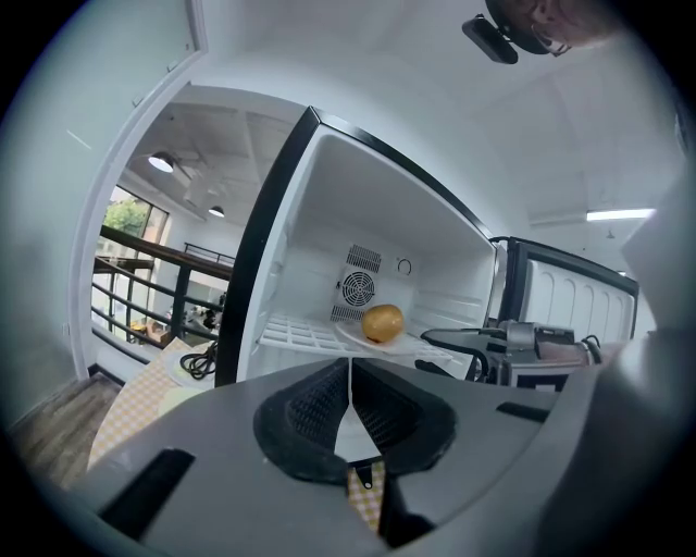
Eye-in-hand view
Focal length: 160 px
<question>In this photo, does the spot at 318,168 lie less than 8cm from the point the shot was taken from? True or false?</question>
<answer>False.</answer>
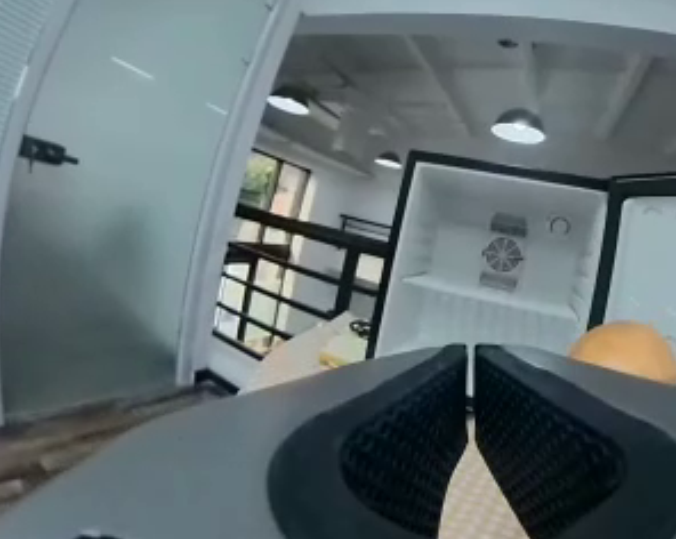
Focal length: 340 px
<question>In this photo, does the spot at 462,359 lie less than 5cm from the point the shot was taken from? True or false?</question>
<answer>False.</answer>
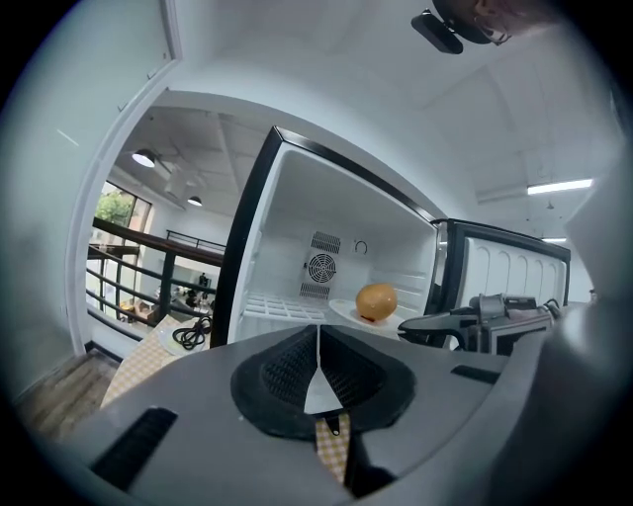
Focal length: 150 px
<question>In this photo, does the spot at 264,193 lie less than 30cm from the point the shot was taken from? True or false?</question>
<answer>True.</answer>
